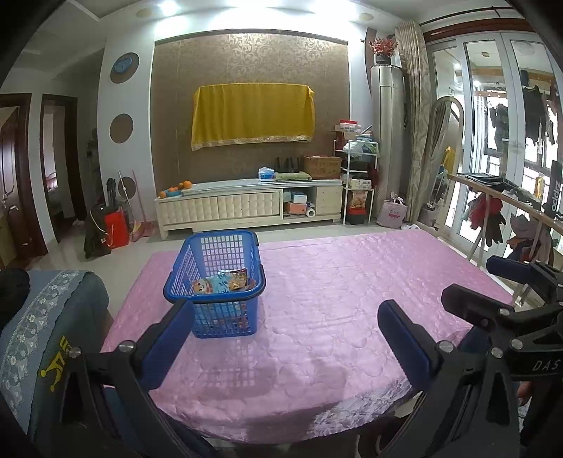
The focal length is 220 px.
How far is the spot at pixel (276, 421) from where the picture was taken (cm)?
Close to 23.5 centimeters.
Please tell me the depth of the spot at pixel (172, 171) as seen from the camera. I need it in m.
Looks like 1.859 meters.
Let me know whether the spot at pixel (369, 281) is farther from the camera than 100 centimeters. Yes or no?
No
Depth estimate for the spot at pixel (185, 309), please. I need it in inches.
4.0 inches or so.
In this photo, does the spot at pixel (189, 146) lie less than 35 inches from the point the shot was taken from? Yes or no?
No
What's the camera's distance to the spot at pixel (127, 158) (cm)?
It's roughly 161.4 centimeters from the lens.
